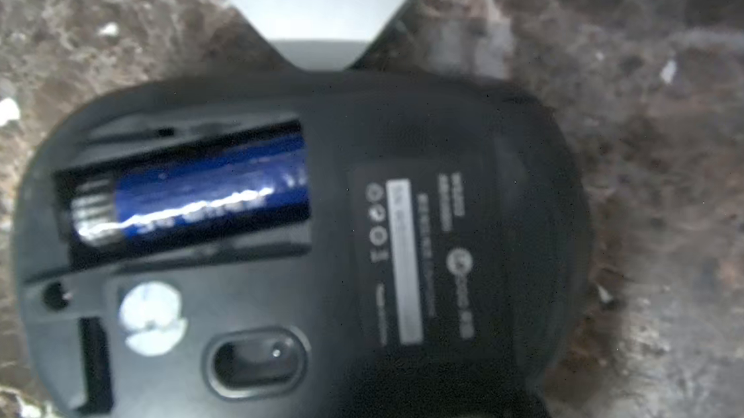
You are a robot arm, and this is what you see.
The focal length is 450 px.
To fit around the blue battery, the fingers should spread 0.010 meters.
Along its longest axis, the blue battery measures 0.038 meters.
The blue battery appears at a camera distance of 0.068 meters.
